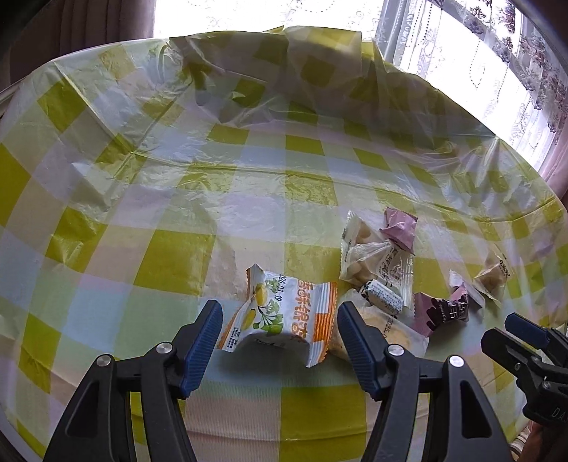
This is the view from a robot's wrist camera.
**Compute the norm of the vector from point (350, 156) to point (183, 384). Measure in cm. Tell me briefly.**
Approximately 33.8 cm.

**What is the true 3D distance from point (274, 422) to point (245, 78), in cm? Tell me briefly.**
About 45.6 cm apart.

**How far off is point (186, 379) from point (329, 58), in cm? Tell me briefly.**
Just about 48.3 cm.

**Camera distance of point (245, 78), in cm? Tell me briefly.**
Approximately 33.2 cm.

